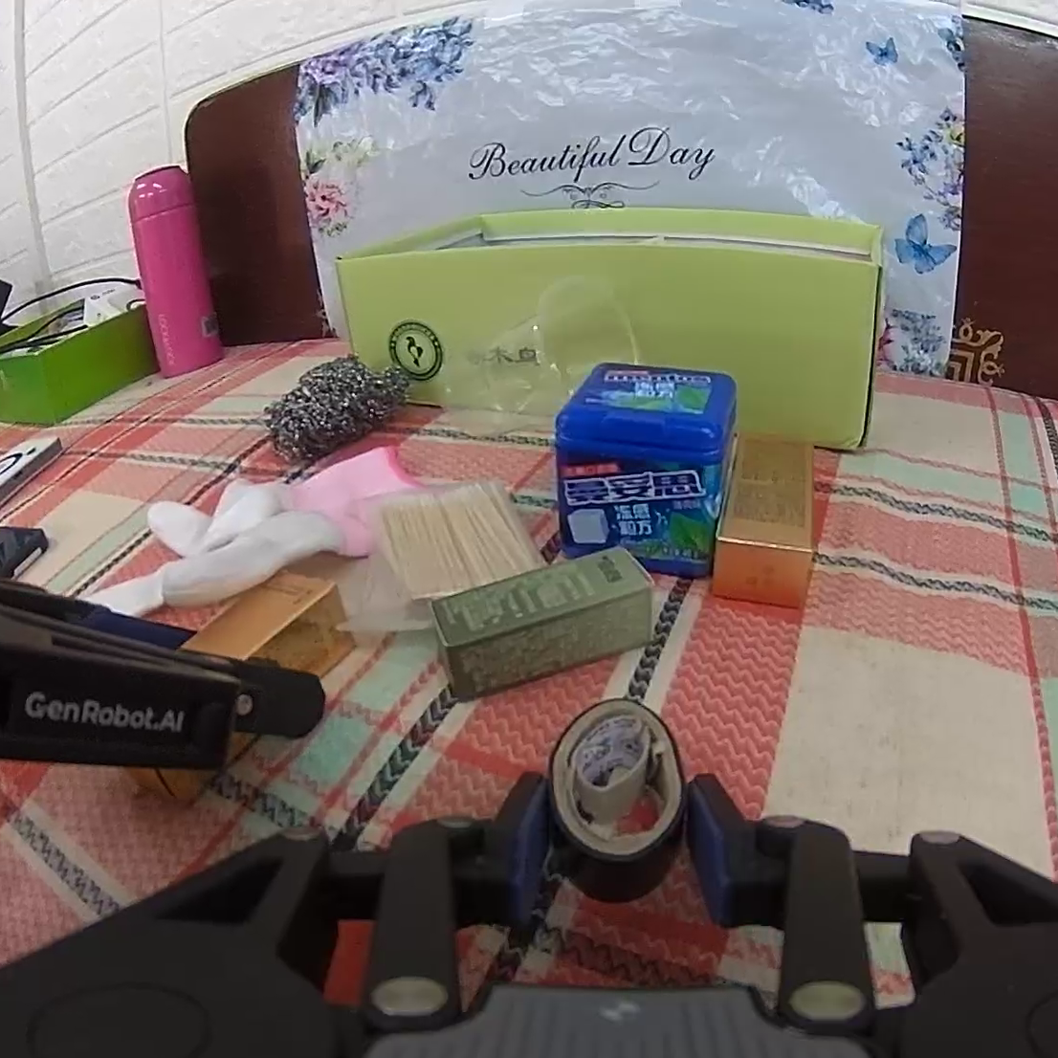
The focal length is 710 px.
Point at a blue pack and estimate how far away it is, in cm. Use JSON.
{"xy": [644, 438], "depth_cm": 21.4}
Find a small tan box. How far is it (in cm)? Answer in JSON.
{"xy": [760, 563], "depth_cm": 22.0}
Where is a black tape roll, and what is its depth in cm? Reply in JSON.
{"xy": [617, 866], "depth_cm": 12.4}
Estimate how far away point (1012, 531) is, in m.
0.26
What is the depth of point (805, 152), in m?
0.35
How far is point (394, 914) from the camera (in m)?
0.07
